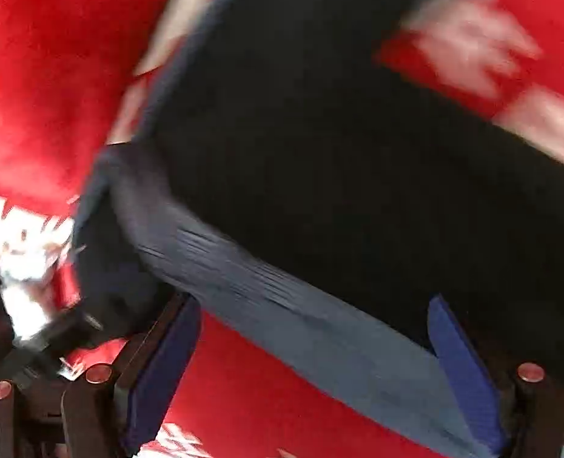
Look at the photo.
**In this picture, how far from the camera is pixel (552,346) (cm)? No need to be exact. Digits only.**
9

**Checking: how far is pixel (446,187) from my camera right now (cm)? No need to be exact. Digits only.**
11

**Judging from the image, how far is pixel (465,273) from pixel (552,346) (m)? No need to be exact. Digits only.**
0.04

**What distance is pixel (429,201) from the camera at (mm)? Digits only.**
117

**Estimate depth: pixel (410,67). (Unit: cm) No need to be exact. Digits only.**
14

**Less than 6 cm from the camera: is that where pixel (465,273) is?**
No

